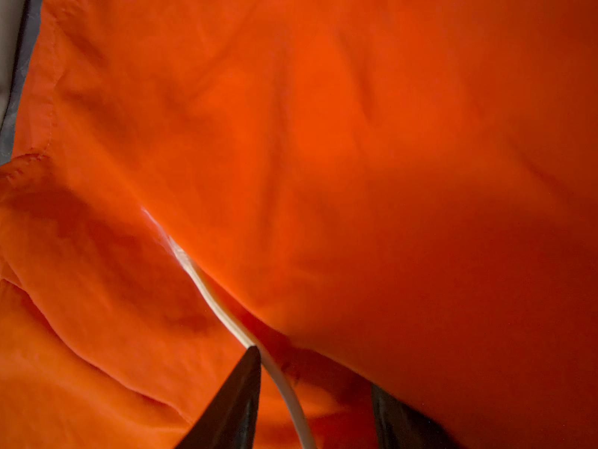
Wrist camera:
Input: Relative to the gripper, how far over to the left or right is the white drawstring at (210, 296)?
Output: It's 4.6 centimeters to the left.
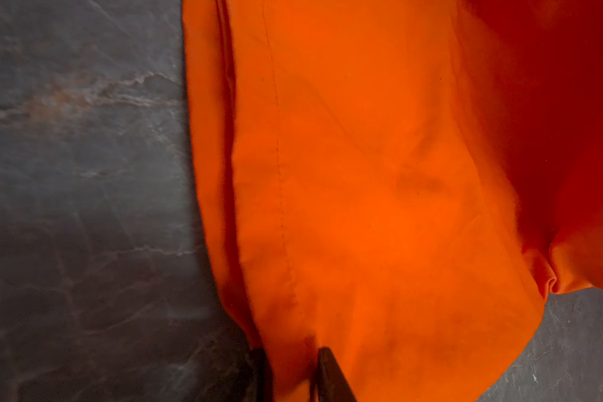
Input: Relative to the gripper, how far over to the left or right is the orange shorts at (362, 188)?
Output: It's 3.5 centimeters to the right.
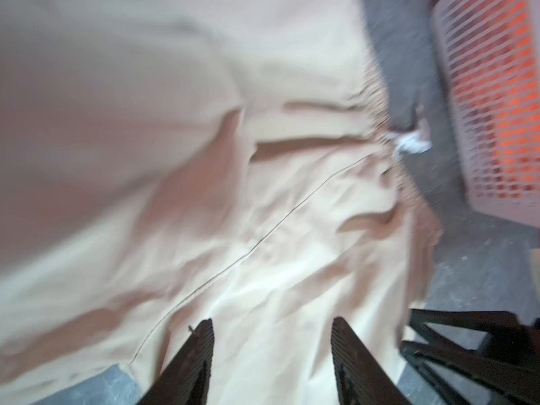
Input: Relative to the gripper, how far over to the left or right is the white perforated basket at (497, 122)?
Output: It's 27.6 centimeters to the right.
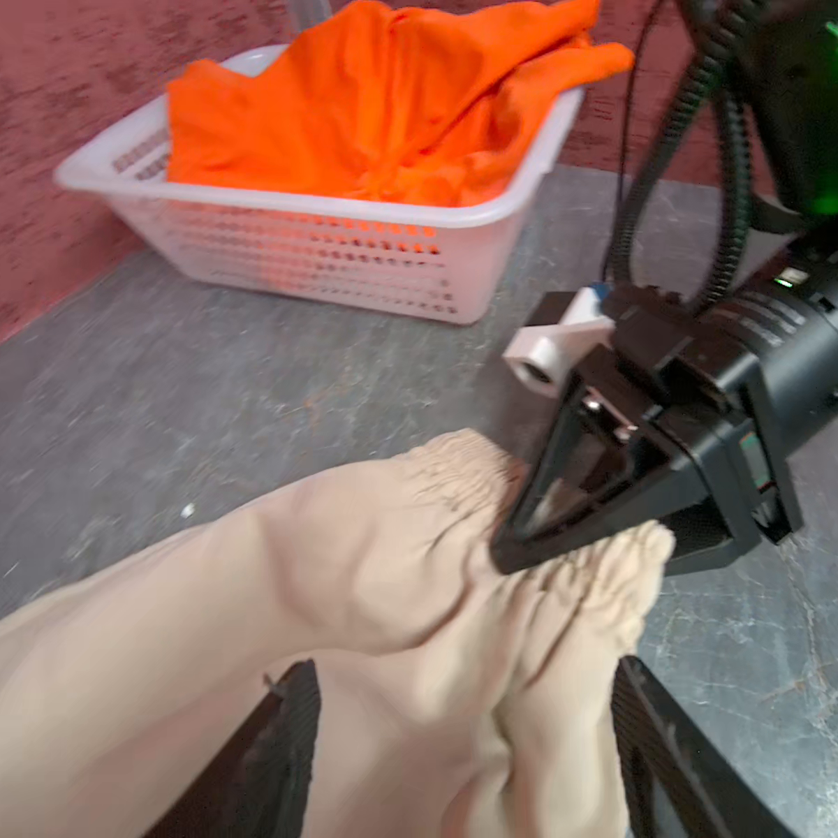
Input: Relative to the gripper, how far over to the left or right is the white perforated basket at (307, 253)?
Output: It's 10.3 centimeters to the left.
